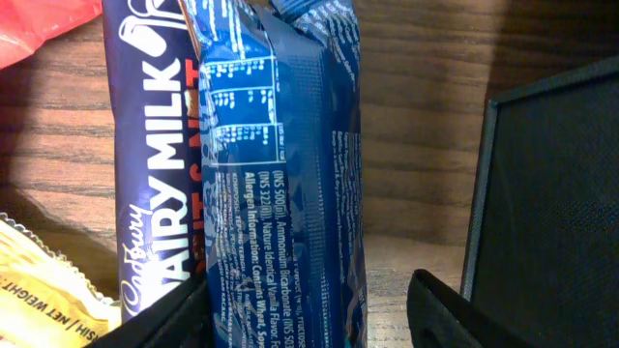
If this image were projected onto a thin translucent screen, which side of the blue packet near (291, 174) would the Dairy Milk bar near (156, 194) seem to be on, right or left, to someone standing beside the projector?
Left.
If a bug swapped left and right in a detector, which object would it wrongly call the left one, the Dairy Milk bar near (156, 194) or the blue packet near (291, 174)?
The blue packet.
